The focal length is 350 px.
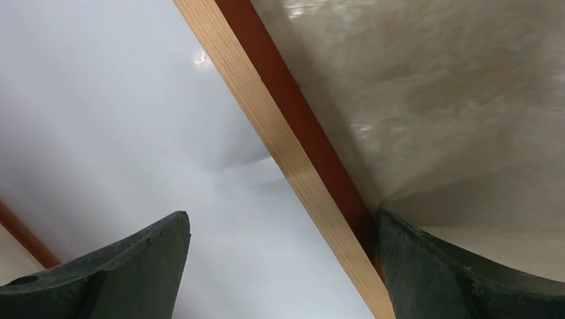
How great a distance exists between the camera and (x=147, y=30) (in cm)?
14.7

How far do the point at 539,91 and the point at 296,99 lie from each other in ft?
0.248

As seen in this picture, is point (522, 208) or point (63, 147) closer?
point (522, 208)

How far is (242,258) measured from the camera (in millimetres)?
211

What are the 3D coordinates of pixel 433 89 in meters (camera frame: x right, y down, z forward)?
(0.049, -0.023, 0.111)

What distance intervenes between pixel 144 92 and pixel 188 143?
0.032m

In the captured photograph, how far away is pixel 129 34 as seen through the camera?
0.152 meters

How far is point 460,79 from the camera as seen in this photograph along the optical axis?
0.349 ft

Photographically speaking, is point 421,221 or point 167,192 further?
point 167,192

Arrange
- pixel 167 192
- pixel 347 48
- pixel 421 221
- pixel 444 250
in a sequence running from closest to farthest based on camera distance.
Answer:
pixel 444 250
pixel 347 48
pixel 421 221
pixel 167 192

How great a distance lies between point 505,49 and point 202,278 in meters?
0.224

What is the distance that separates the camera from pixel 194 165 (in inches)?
7.18

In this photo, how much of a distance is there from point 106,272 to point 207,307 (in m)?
0.208

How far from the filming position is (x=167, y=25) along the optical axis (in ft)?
0.463

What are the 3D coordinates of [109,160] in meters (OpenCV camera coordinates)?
(-0.107, 0.000, 0.213)

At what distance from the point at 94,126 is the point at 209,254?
0.105 metres

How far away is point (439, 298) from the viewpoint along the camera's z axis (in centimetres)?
8.8

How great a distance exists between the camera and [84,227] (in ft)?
0.932

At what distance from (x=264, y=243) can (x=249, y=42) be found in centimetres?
11.6

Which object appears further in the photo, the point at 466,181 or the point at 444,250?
the point at 466,181

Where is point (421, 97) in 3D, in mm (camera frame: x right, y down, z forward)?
(46, -21, 115)

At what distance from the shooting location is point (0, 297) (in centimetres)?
5.1

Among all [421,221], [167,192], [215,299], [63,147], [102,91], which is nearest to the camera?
[421,221]
